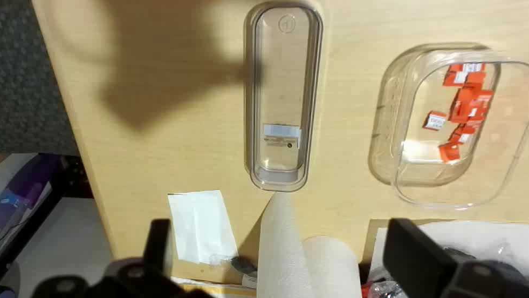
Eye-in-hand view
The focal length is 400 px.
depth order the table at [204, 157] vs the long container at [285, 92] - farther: table
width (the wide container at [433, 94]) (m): 0.194
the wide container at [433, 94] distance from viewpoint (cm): 50.5
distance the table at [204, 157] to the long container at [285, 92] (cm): 16.5
